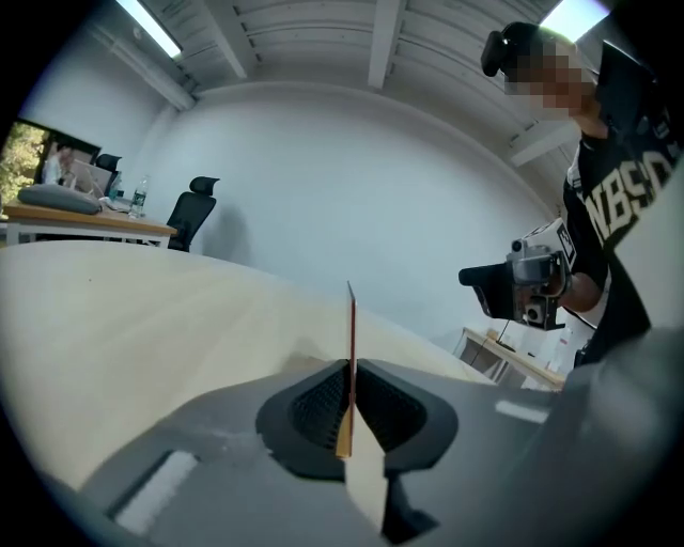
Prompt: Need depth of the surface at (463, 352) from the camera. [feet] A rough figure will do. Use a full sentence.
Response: Judging by eye, the surface at (463, 352) is 5 ft from the camera.

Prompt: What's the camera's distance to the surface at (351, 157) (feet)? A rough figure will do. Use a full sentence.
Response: From where the picture was taken, the surface at (351, 157) is about 4 ft away.

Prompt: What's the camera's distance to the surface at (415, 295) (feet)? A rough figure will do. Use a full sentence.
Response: The camera is separated from the surface at (415, 295) by 4 ft.

